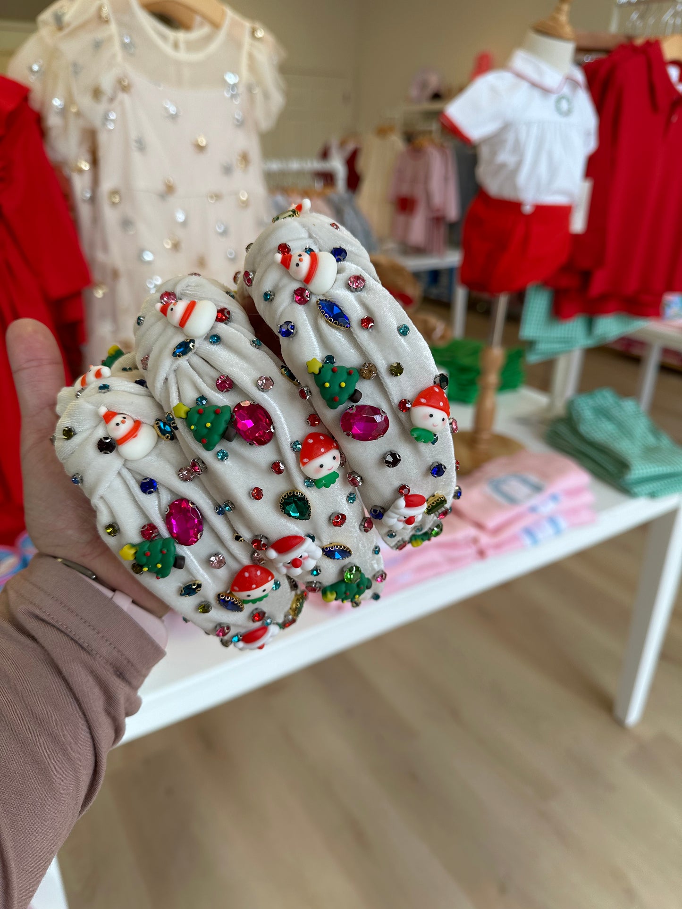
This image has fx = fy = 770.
What's the depth of the christmas tree charm @ <154, 555> in this frame? Round it. Answer in a sentence.
Answer:
In this image, the depth of the christmas tree charm @ <154, 555> is roughly 27 centimeters.
how long is the gnome charm with red hat @ <429, 413>
Round it. Answer in a sentence.
Answer:
The estimate for the length of the gnome charm with red hat @ <429, 413> is 2 centimeters.
If I'm looking through this camera, how far away is the gnome charm with red hat @ <429, 413>? Round it. Answer in a sentence.
Answer:
The gnome charm with red hat @ <429, 413> sits 26 centimeters from the camera.
Does the width of the gnome charm with red hat @ <429, 413> exceed 2.8 centimeters?
Answer:
No.
Give the true size of the christmas tree charm @ <154, 555> along its longest axis. Round it. Answer in a sentence.
Answer:
The actual length of the christmas tree charm @ <154, 555> is close to 2 centimeters.
